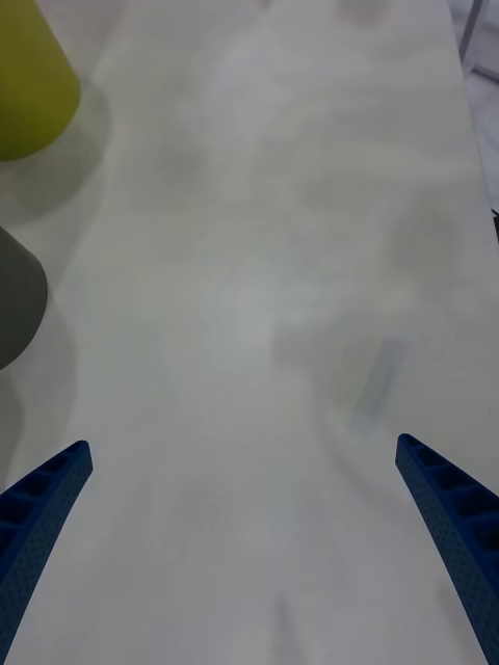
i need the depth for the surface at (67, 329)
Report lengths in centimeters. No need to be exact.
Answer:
40 cm
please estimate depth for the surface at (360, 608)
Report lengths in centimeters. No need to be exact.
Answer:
28 cm
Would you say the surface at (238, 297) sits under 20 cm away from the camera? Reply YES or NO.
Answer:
NO
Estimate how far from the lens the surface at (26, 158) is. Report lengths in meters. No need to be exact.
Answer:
0.49 m
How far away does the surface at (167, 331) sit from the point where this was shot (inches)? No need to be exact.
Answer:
15 in
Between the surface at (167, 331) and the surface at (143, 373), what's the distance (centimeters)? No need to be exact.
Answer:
4 cm
